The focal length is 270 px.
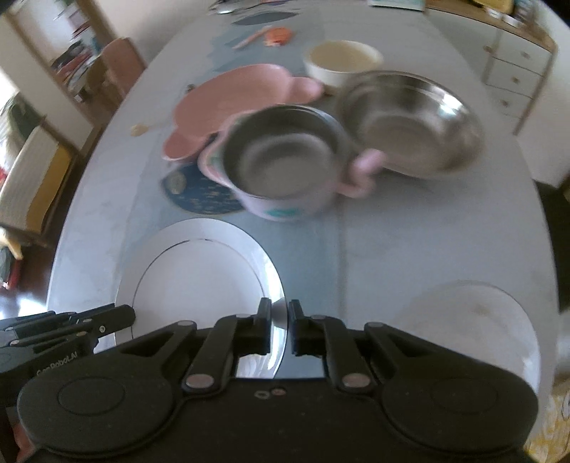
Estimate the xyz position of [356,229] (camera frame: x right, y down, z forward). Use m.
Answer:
(0.081, -0.014, 0.273)

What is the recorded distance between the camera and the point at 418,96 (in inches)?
11.45

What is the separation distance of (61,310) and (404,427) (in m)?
0.473

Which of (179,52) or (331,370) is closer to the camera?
(331,370)

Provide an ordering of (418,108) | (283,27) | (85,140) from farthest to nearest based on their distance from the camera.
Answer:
(85,140), (283,27), (418,108)

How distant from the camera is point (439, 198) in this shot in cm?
26.6

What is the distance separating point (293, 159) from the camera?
288 mm

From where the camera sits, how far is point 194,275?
17.4 cm

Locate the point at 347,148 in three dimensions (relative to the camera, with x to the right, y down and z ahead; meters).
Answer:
(0.064, -0.088, 0.233)

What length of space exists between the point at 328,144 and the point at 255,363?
0.728 ft

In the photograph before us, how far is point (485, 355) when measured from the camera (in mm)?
188

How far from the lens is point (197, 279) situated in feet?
0.567

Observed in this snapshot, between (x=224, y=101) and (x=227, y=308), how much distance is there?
0.365 meters

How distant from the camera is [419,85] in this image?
28.1cm

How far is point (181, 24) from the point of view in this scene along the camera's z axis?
0.829 m

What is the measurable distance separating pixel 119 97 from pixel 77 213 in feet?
2.716

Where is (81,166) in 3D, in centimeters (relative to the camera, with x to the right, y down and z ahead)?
(-156.4, -60.1, 160.0)

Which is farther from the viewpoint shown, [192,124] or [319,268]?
[192,124]

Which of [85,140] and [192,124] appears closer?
[192,124]

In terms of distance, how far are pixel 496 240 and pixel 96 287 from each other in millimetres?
524

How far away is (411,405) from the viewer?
0.044 meters

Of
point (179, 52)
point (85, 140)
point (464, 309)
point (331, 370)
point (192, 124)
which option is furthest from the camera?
point (85, 140)

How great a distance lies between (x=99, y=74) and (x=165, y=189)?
92.0 cm
